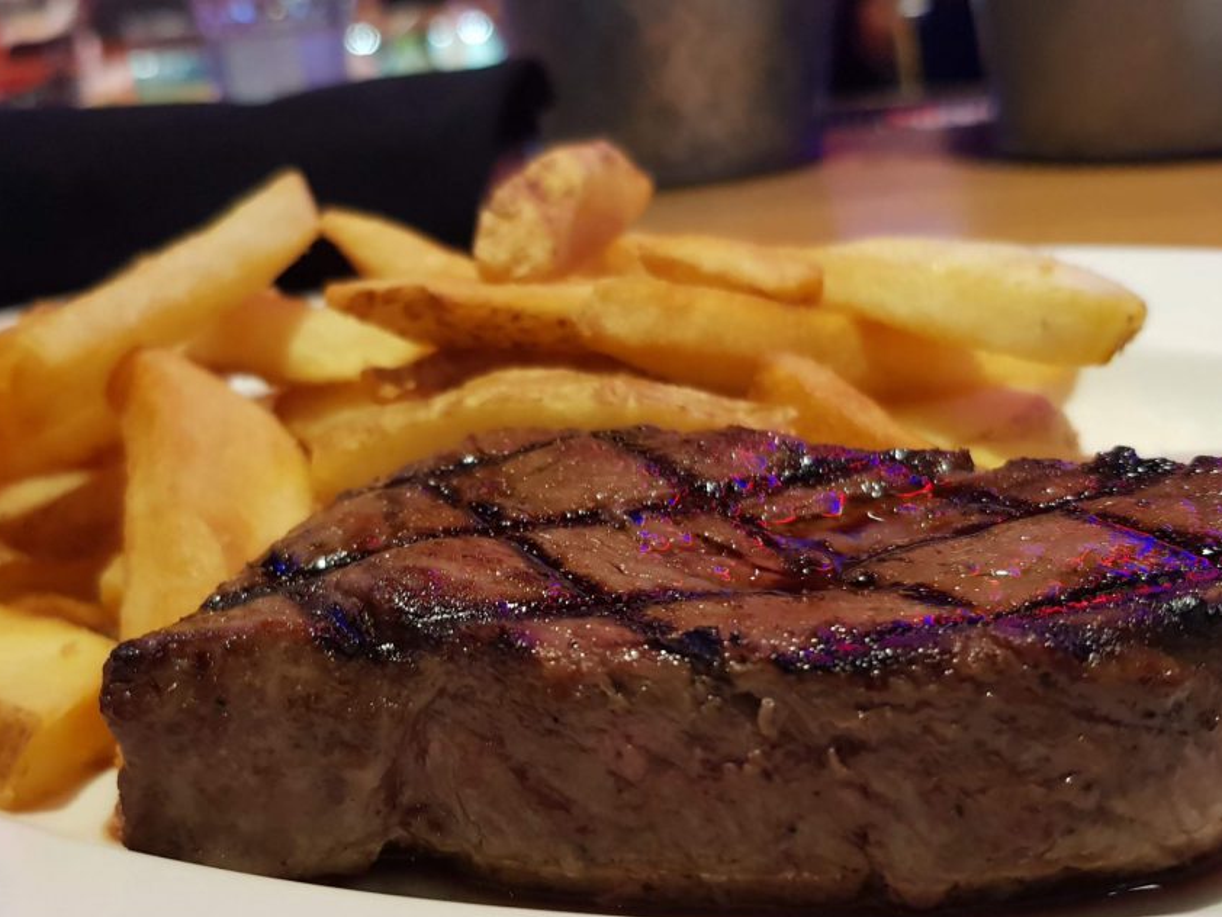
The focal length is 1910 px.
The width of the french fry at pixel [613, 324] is 1.1 centimeters.
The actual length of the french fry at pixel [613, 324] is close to 8.0 centimeters.
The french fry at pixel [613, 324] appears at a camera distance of 28.1 centimeters.
